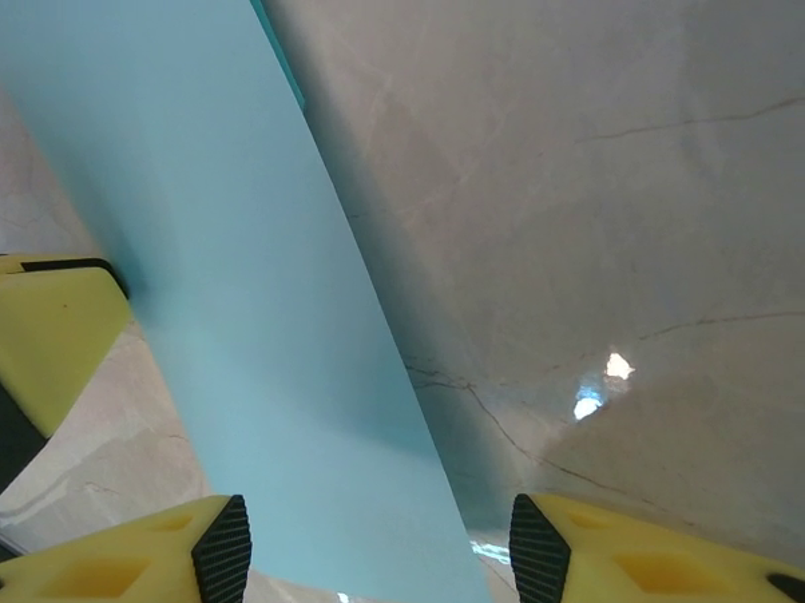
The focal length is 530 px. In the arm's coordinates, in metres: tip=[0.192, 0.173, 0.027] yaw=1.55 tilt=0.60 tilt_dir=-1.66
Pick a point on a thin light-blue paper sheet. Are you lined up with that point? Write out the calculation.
Thin light-blue paper sheet: at (158, 106)
Going straight down, the gripper lands at: (432, 462)
Gap right in the picture ≈ -0.068 m
Gap up in the picture ≈ 0.067 m
Picture right, in the arm's axes = (cos(yaw), sin(yaw)) = (cos(1.55), sin(1.55)) = (0.021, 1.000)
Picture up, in the arm's axes = (-sin(yaw), cos(yaw)) = (-1.000, 0.021)
Move = gap right * picture right + gap up * picture up = -0.068 * (0.021, 1.000) + 0.067 * (-1.000, 0.021) = (-0.068, -0.067) m
Goal = tip + move = (0.192, 0.173) + (-0.068, -0.067) = (0.124, 0.106) m
Distance to move = sqrt((-0.068)^2 + (-0.067)^2) = 0.095 m
Lined up (within 0.02 m)? 0.095 >= 0.02, so no
